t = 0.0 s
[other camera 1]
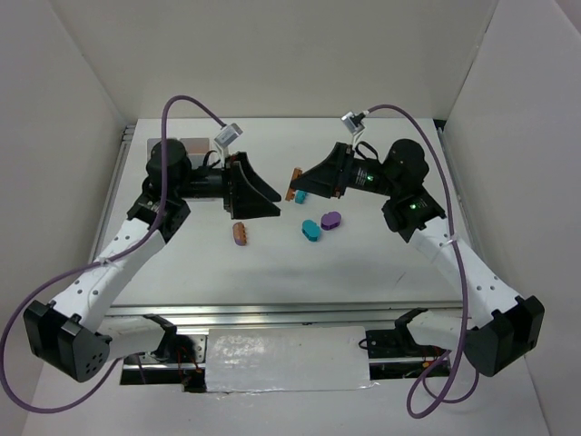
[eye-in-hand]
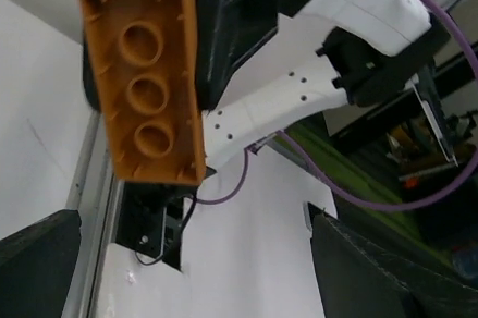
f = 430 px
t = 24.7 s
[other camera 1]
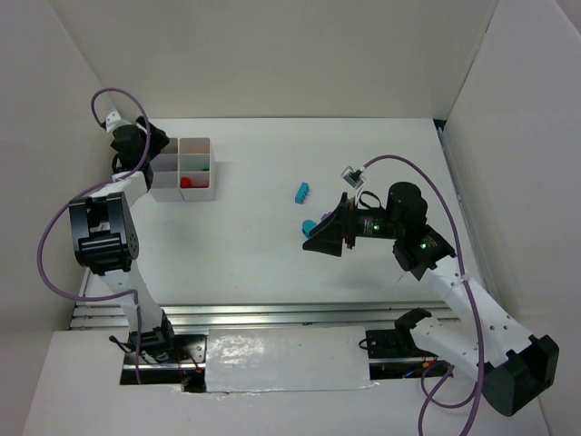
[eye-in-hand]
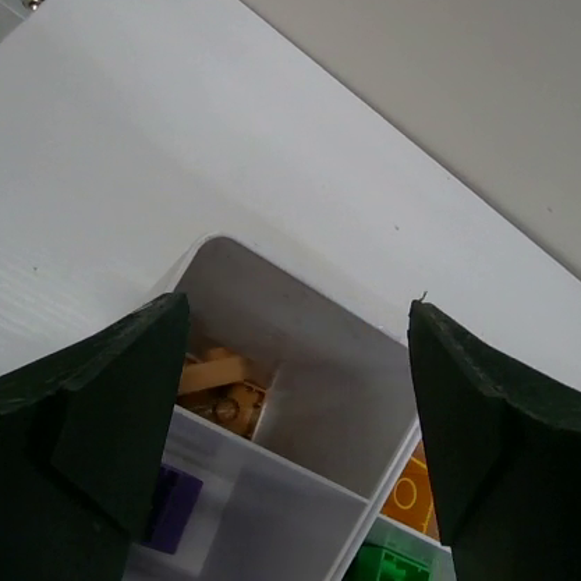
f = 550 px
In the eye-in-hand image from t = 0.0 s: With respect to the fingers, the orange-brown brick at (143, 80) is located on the left.
